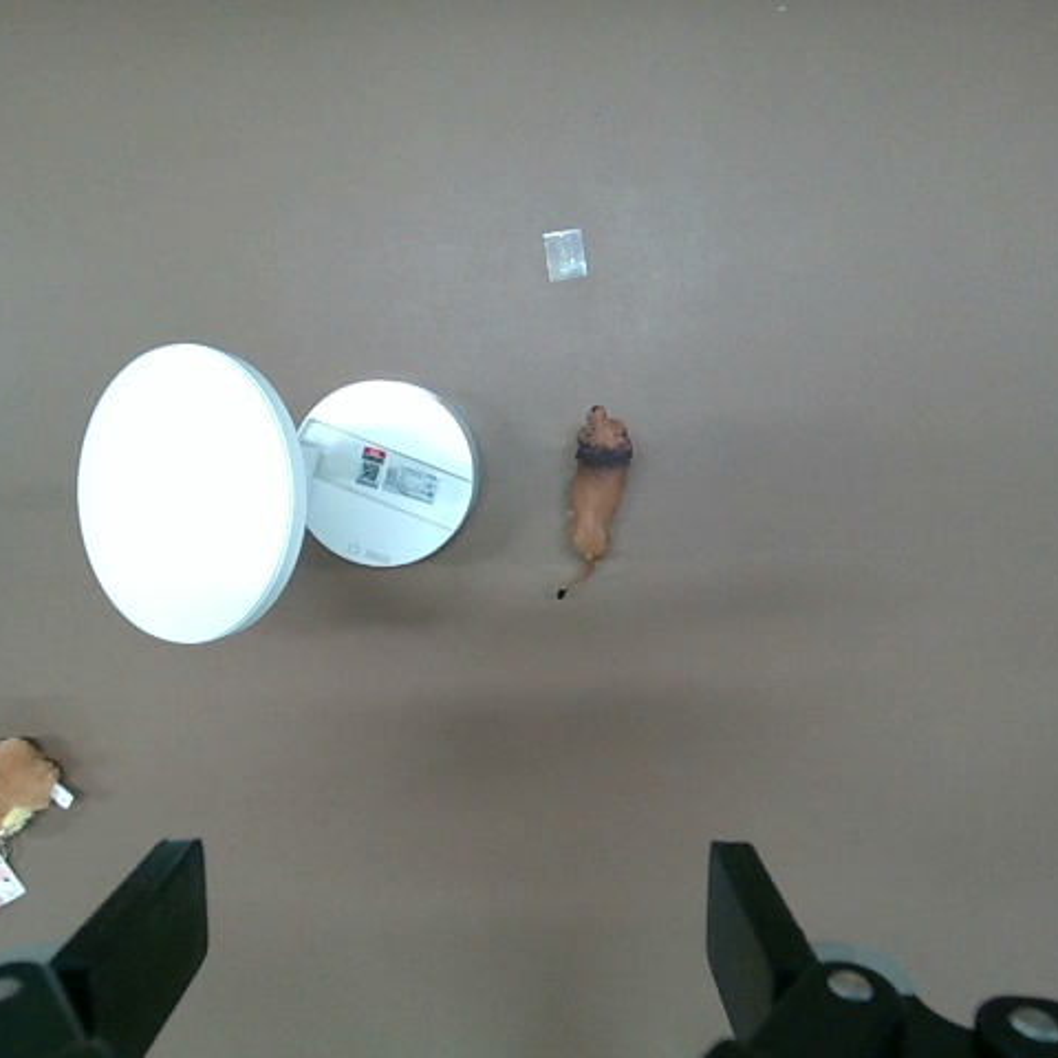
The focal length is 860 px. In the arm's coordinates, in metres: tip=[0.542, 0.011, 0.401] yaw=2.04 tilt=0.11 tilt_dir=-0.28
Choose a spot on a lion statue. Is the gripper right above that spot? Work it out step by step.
Lion statue: at (596, 492)
Spot straight below the gripper: (544, 528)
Offset right in the image ≈ 0.033 m
Offset up in the image ≈ 0.030 m
Image right, in the arm's axes = (cos(yaw), sin(yaw)) = (cos(2.04), sin(2.04)) = (-0.452, 0.892)
Image up, in the arm's axes = (-sin(yaw), cos(yaw)) = (-0.892, -0.452)
Move = offset right × image right + offset up × image up = 0.033 × (-0.452, 0.892) + 0.030 × (-0.892, -0.452) = (-0.042, 0.016) m
Target = tip + move = (0.542, 0.011) + (-0.042, 0.016) = (0.500, 0.027) m
Length of the move = √((-0.042)² + 0.016²) = 0.045 m
Lined up (within 0.02 m)? 0.045 ≥ 0.02, so no
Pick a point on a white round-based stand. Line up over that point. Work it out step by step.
White round-based stand: at (386, 472)
Spot straight below the gripper: (544, 528)
Offset right in the image ≈ -0.098 m
Offset up in the image ≈ 0.042 m
Image right, in the arm's axes = (cos(yaw), sin(yaw)) = (cos(2.04), sin(2.04)) = (-0.452, 0.892)
Image up, in the arm's axes = (-sin(yaw), cos(yaw)) = (-0.892, -0.452)
Move = offset right × image right + offset up × image up = -0.098 × (-0.452, 0.892) + 0.042 × (-0.892, -0.452) = (0.007, -0.106) m
Target = tip + move = (0.542, 0.011) + (0.007, -0.106) = (0.549, -0.095) m
Length of the move = √(0.007² + (-0.106)²) = 0.106 m
Lined up already (within 0.02 m)? 0.106 ≥ 0.02, so no
